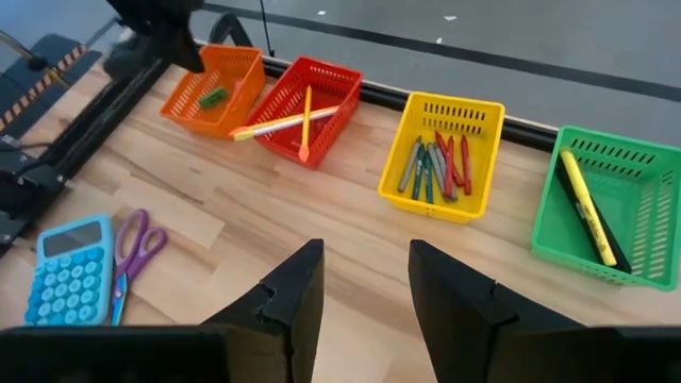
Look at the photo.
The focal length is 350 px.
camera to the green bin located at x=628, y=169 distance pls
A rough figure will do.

38 cm.

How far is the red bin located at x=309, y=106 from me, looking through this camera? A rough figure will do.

49 cm.

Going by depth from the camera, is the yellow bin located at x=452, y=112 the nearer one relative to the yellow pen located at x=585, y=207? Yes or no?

No.

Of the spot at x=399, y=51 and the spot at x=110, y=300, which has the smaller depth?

The spot at x=110, y=300.

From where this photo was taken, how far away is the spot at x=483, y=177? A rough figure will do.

39 cm.

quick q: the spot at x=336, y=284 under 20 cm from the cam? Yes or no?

No.

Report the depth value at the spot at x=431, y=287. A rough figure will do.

9 cm.

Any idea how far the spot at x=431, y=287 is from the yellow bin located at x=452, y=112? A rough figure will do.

39 cm.

